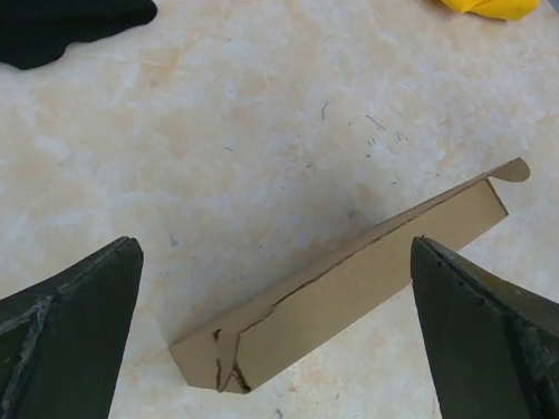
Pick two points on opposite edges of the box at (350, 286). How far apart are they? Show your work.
Physical size ≈ 23.4 cm
Edges: (185, 382), (500, 200)
Apparent size = √((500 - 185)² + (382 - 200)²) = 364 px
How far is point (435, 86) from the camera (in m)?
0.51
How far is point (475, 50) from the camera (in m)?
0.55
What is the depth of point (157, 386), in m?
0.32
